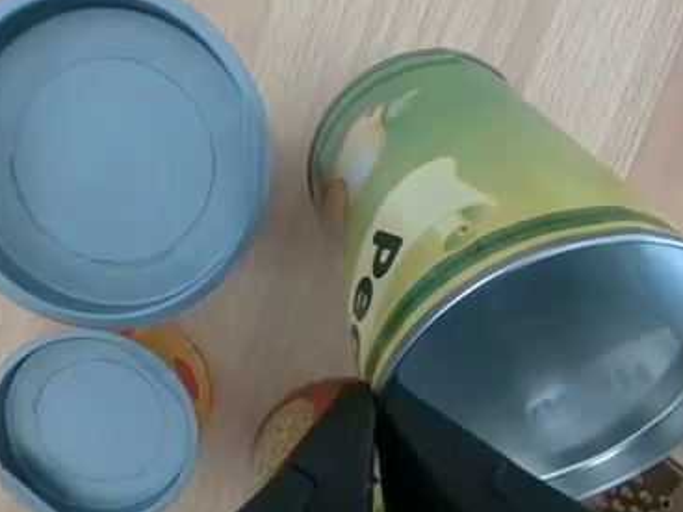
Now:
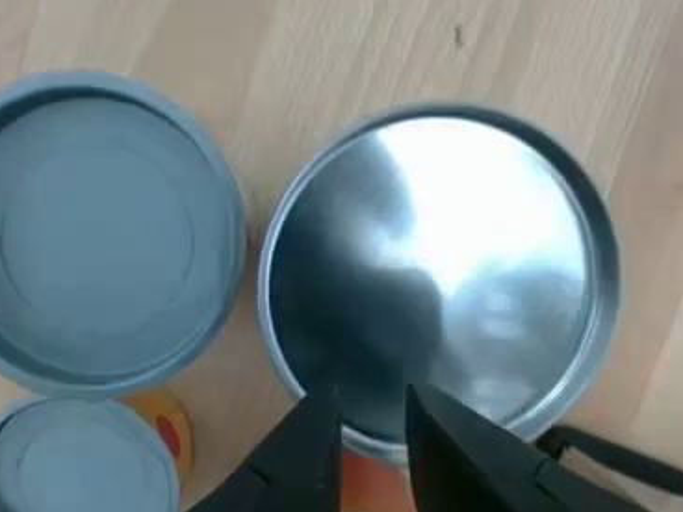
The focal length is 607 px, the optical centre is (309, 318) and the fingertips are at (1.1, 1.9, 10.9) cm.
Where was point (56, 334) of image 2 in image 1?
[71, 262]
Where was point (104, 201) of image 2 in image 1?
[122, 121]
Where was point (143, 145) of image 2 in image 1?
[164, 60]
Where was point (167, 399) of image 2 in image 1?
[183, 337]
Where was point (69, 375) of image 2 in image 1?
[85, 303]
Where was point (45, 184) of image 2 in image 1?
[59, 102]
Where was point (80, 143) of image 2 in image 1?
[97, 57]
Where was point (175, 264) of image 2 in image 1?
[194, 189]
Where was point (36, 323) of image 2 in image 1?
[50, 251]
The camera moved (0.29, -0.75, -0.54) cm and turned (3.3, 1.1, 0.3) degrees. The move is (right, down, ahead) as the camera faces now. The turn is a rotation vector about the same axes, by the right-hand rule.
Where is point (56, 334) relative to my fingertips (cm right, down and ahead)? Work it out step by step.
Same point in image 1: (71, 262)
Lens distortion: small
Without the rotation = (71, 262) rotated by (-3.3, -1.1, -0.3) degrees = (58, 298)
Disparity in y = 298 - 334 = -36 px
Pixels from centre = 298 - 318 = -20 px
Depth = (focal length * move down - pixels from centre * move ahead) / disparity = (607 * (-0.75) - (-20) * (-0.54)) / (-36) = (-455.25 - 10.8) / (-36) = -466.05 / (-36) = 12.9 cm
Right of the camera = (x - centre x) * depth / focal length = (56 - 309) * 12.9 / 607 = -5.4 cm
Down from the camera = (y - centre y) * depth / focal length = (334 - 318) * 12.9 / 607 = 0.3 cm
From the fingertips = (right, down, depth) - fingertips = (-5.4, 0.3, 12.9) - (1.1, 1.9, 10.9) = (-6.5, -1.6, 2.0) cm
Would the fingertips close on that exact spot? no
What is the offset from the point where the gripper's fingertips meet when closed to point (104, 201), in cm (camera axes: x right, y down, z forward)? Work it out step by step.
Same point in image 1: (122, 121)
Lens distortion: small
Without the rotation = (122, 121) rotated by (-3.3, -1.1, -0.3) degrees = (111, 159)
Disparity in y = 159 - 201 = -42 px
Pixels from centre = 159 - 318 = -159 px
Depth = (focal length * move down - pixels from centre * move ahead) / disparity = (607 * (-0.75) - (-159) * (-0.54)) / (-42) = (-455.25 - 85.86) / (-42) = -541.11 / (-42) = 12.9 cm
Right of the camera = (x - centre x) * depth / focal length = (104 - 309) * 12.9 / 607 = -4.4 cm
Down from the camera = (y - centre y) * depth / focal length = (201 - 318) * 12.9 / 607 = -2.5 cm
From the fingertips = (right, down, depth) - fingertips = (-4.4, -2.5, 12.9) - (1.1, 1.9, 10.9) = (-5.5, -4.4, 2.0) cm
Would the fingertips close on that exact spot? no
